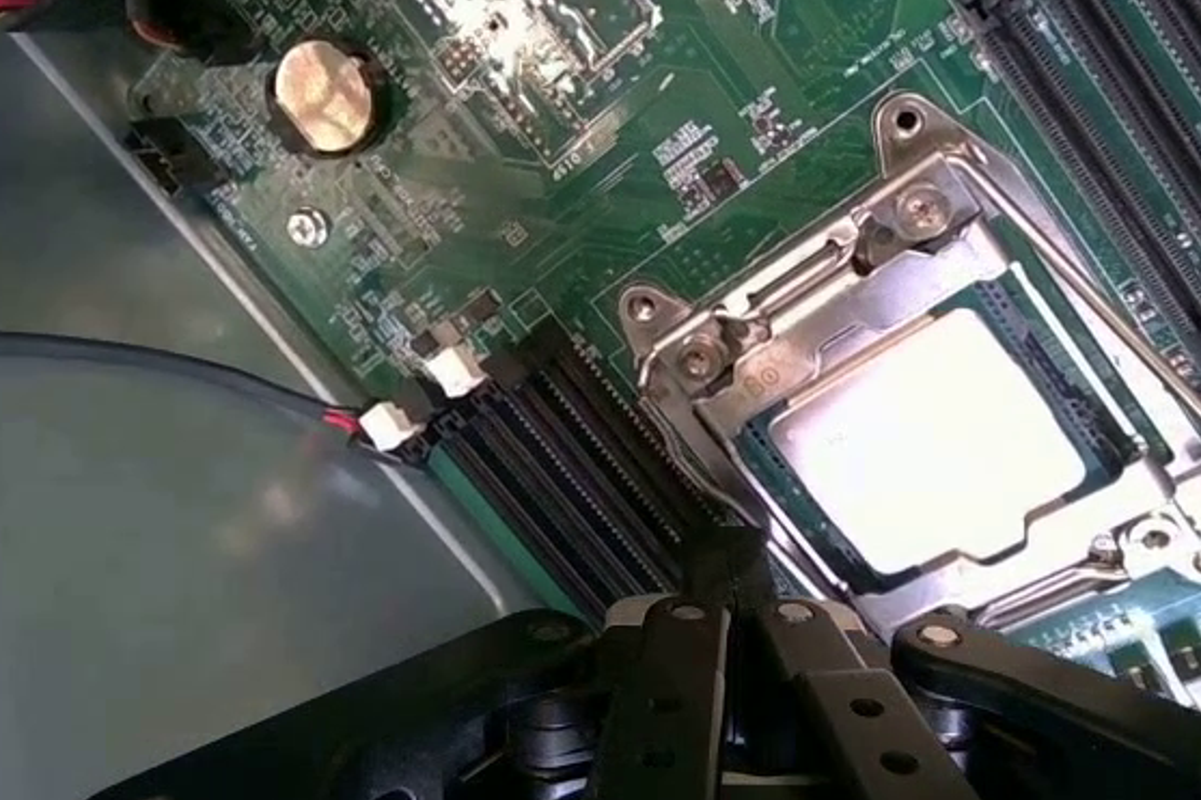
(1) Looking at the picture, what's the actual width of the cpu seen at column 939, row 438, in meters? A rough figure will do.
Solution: It measures about 0.04 m.
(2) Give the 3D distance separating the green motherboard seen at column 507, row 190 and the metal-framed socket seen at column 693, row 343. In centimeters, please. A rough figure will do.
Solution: About 4 cm, straight-line.
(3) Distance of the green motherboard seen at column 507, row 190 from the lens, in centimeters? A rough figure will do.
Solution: 16 cm, roughly.
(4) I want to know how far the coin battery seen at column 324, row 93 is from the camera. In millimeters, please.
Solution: 155 mm from the camera.
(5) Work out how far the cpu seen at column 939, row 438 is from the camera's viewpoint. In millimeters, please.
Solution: That's 146 mm.
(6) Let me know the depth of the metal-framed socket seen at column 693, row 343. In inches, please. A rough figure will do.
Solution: About 6 in from the camera.
